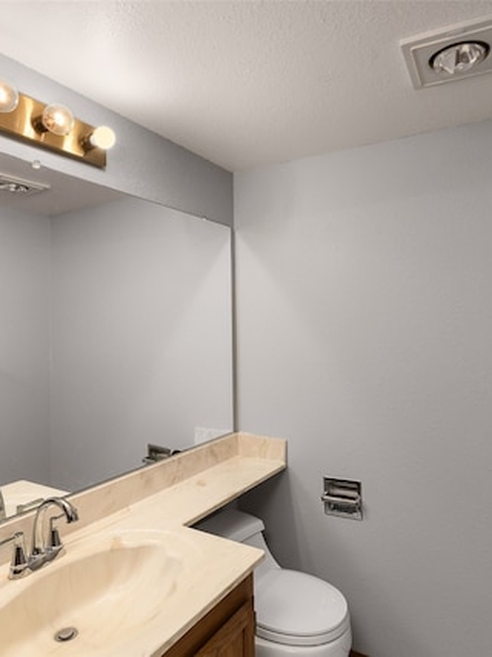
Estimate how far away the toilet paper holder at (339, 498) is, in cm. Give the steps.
Edge pixels: (342, 478), (342, 517)
True span ≈ 17.0 cm
Span in the image = 517 − 478 = 39 px
Focal length ≈ 460 px
Distance from the camera = focal length × true span / span in the image = 460 × 17.0 / 39 = 200.5 cm
